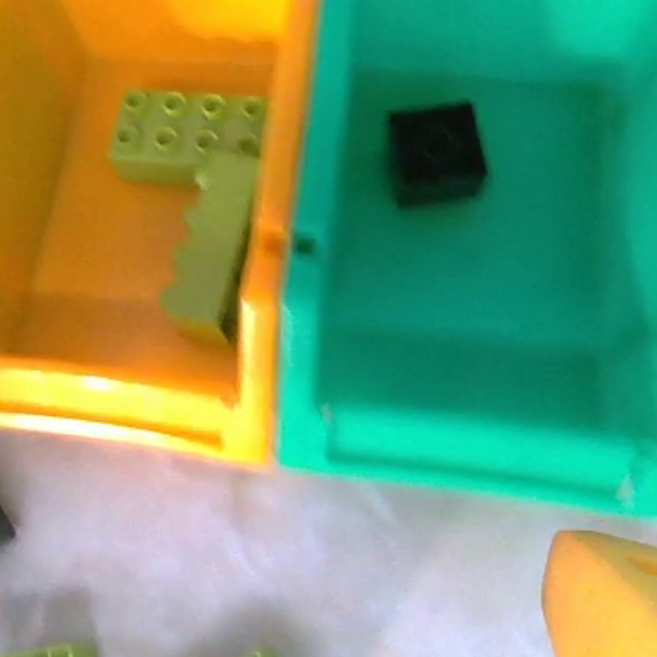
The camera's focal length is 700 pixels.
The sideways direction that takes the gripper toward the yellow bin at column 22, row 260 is left.
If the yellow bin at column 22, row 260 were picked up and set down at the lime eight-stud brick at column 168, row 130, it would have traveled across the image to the right.
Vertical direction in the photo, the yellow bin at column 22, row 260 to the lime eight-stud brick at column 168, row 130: up.
